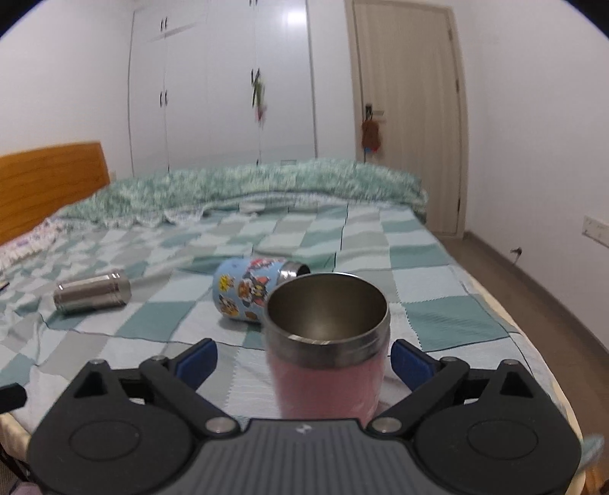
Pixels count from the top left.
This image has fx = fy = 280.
<question>Point to a pink cup. Not visible? Then just say "missing".</question>
<answer>(327, 350)</answer>
<question>Does pixel (480, 157) sit beyond the 900 millimetres mark from the camera?</question>
<answer>Yes.</answer>
<question>Along the viewing direction, how far away is pixel (218, 65)? A rough figure will do. Reply in plain English.</question>
<answer>1764 millimetres or so.</answer>
